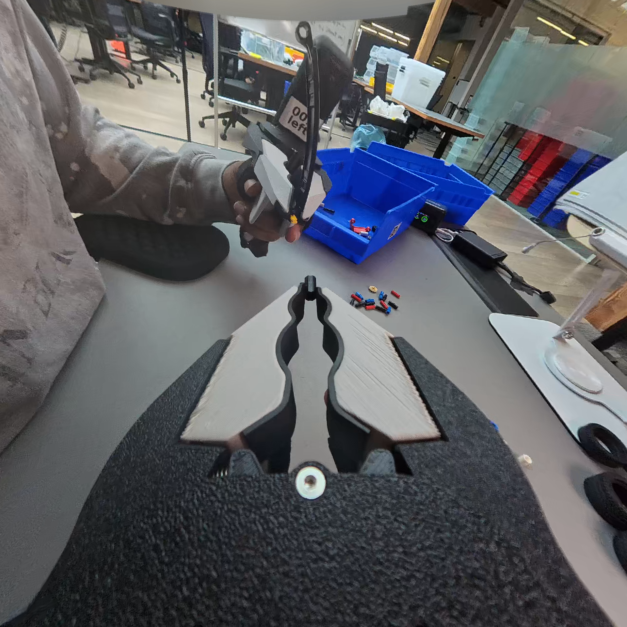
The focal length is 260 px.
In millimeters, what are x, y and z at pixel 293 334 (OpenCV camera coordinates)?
(-8, 8, 102)

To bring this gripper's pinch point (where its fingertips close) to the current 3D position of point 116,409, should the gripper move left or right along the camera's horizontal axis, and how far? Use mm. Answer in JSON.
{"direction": "left", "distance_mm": 153}

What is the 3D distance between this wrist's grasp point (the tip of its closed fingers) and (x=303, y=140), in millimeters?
229

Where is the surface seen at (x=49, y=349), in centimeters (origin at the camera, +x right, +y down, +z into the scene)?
(-19.7, 2.7, 19.6)

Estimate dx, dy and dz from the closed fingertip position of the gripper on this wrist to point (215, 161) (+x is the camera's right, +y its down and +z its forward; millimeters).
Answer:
(-120, -172, 170)

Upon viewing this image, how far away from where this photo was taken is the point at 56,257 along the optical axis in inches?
8.85

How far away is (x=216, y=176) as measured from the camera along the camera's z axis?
1.035 ft

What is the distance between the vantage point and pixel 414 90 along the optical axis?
3.647m

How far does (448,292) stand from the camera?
460 millimetres

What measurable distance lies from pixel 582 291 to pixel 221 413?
11.376 ft

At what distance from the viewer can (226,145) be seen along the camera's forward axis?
2800 mm

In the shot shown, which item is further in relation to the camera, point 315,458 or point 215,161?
point 215,161

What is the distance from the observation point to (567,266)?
9.393ft

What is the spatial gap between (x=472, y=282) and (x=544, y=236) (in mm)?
4129

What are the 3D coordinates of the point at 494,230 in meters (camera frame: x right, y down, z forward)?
(2.141, -0.987, 3.110)

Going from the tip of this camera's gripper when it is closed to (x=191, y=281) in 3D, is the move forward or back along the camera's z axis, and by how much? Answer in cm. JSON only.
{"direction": "forward", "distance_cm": 17.1}

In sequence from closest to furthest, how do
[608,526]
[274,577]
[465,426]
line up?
[274,577] < [465,426] < [608,526]

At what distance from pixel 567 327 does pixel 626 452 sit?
190 mm

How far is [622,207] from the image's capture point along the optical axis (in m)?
0.322

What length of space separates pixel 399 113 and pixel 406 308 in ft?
8.491

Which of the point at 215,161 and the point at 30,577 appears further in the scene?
the point at 215,161

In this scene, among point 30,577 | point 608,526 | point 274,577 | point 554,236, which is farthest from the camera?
point 554,236

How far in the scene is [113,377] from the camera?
221 mm

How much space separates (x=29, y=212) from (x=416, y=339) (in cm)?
39.7

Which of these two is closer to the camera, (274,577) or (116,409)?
(274,577)

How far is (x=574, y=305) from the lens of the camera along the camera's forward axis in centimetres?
218.1

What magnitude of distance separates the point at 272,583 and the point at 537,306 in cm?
64.6
